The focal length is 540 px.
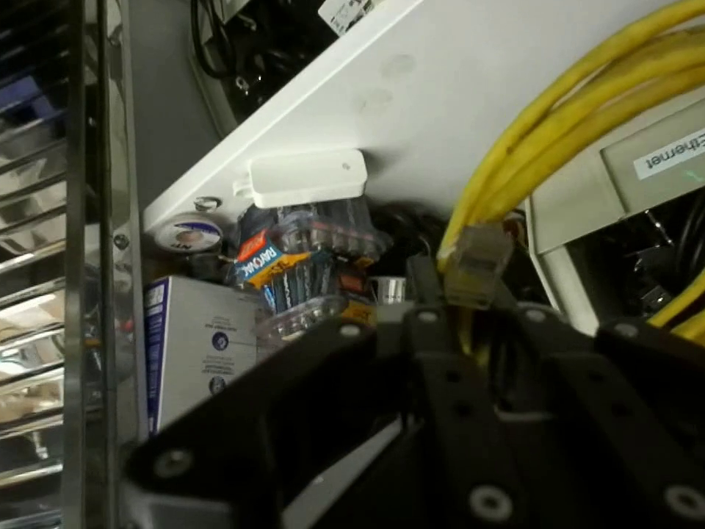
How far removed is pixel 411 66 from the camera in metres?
0.285

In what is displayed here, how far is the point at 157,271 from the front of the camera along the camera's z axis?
39.3 cm

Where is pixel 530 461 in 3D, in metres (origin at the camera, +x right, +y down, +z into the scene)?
(0.028, 0.031, 0.084)

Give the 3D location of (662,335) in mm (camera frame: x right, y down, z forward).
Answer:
(68, 16, 118)

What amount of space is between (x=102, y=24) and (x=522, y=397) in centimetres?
45.5

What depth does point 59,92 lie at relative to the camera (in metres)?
0.411

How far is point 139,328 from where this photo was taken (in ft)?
1.143

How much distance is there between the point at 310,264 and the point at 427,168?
10.8 centimetres

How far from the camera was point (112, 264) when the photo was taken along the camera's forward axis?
35.4 cm

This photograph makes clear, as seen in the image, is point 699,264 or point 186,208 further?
point 186,208

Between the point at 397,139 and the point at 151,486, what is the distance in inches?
11.45

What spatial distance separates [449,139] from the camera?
35.1cm

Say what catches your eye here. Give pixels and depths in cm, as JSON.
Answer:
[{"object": "white adapter", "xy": [309, 176], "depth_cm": 33.1}]

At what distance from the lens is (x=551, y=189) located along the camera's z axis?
316mm

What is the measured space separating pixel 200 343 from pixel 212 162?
4.70 inches

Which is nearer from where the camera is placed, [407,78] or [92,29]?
[407,78]

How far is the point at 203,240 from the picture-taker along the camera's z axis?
0.396 meters

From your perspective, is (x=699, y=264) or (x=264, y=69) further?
(x=264, y=69)
